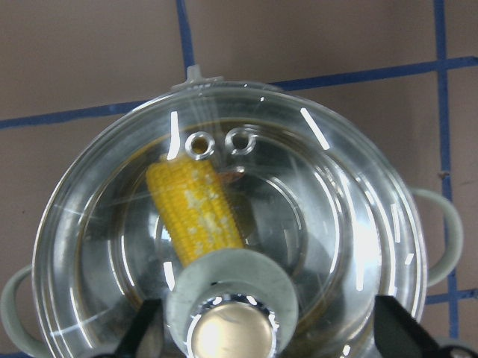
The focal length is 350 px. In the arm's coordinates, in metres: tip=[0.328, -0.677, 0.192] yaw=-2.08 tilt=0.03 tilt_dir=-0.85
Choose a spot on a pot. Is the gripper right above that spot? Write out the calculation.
Pot: at (319, 220)
Spot straight below the gripper: (266, 306)
Gap right in the picture: about 0.055 m
Gap up in the picture: about 0.014 m
Picture right, in the arm's axes = (cos(yaw), sin(yaw)) = (cos(-2.08), sin(-2.08)) = (-0.487, -0.873)
Picture up, in the arm's axes = (-sin(yaw), cos(yaw)) = (0.873, -0.487)
Move = gap right * picture right + gap up * picture up = 0.055 * (-0.487, -0.873) + 0.014 * (0.873, -0.487) = (-0.015, -0.055) m
Target = tip + move = (0.328, -0.677) + (-0.015, -0.055) = (0.313, -0.732) m
Distance to move = sqrt((-0.015)^2 + (-0.055)^2) = 0.057 m
Lined up (within 0.02 m)? 0.057 >= 0.02, so no
